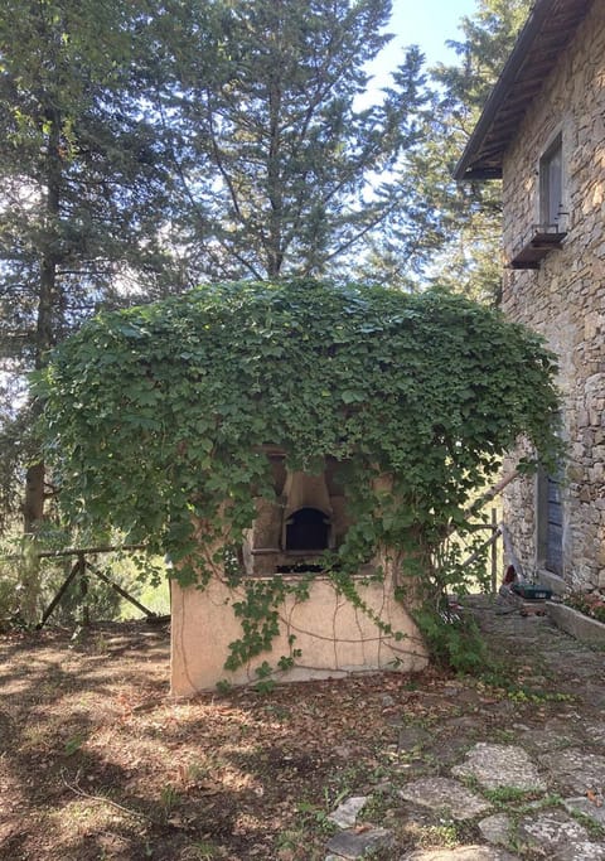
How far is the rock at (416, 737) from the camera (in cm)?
327.1
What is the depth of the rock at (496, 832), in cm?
236.9
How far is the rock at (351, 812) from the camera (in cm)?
254.5
